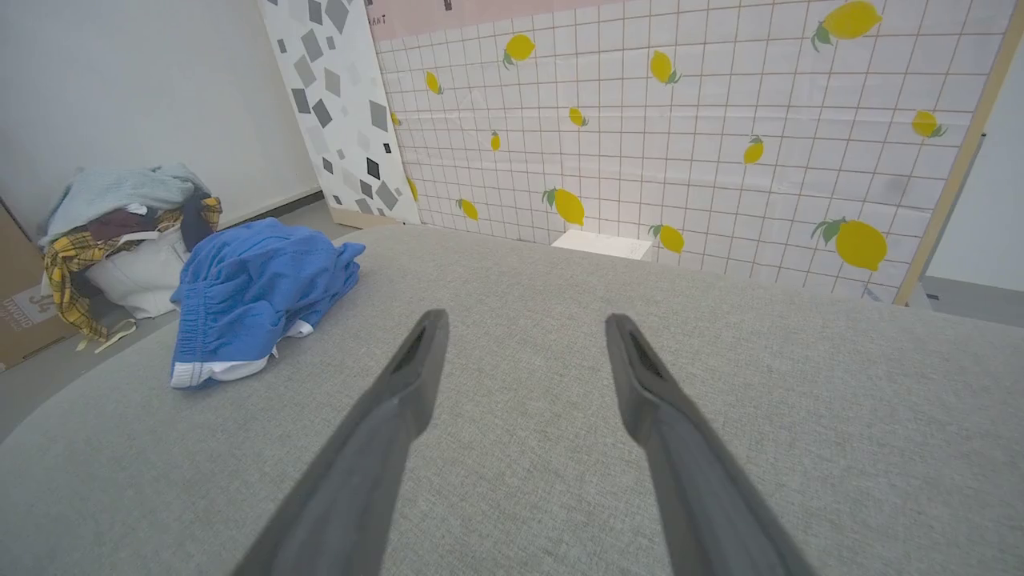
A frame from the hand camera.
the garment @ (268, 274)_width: 15.4 centimeters
